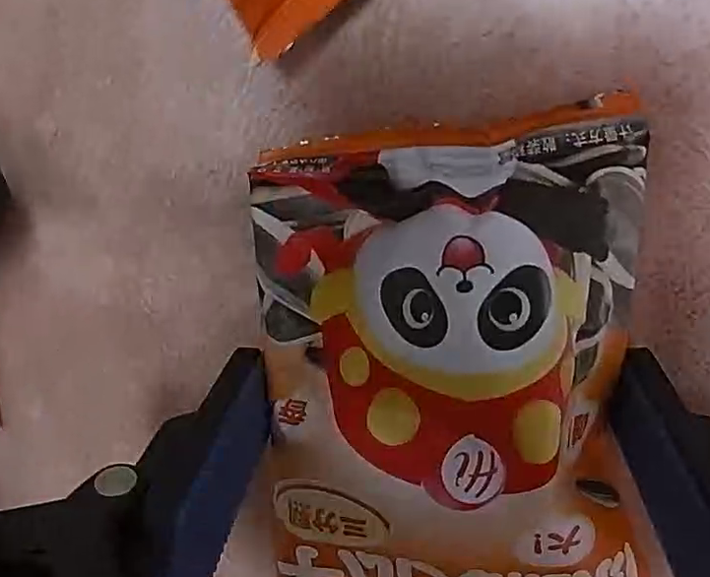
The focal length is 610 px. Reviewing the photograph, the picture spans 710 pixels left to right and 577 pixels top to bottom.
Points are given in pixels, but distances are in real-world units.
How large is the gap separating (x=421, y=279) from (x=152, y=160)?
0.226ft

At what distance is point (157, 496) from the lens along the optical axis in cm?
8.0

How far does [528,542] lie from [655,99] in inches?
3.34

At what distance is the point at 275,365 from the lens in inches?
4.30

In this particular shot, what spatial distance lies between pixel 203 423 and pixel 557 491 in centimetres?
6.4

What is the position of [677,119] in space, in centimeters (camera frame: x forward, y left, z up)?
(9.1, -5.5, 2.8)

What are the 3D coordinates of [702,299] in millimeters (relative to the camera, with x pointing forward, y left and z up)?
(99, -63, -4)

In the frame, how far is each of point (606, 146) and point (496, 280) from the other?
27 millimetres

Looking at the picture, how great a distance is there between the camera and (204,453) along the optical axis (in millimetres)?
89

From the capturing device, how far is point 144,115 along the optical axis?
12.6 centimetres

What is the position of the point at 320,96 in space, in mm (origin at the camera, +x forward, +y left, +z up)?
(111, 7, 36)

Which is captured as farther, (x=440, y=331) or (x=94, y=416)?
(x=94, y=416)

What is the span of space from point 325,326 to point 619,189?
0.053 m

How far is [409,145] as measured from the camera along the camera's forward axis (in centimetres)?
9.4

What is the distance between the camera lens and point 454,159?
0.301 feet

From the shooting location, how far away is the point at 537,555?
107 millimetres

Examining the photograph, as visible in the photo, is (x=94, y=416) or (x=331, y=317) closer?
(x=331, y=317)

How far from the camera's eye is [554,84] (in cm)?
9.7

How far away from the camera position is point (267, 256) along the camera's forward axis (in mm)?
104

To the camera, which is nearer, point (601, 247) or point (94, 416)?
point (601, 247)

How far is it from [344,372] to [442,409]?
0.018 m
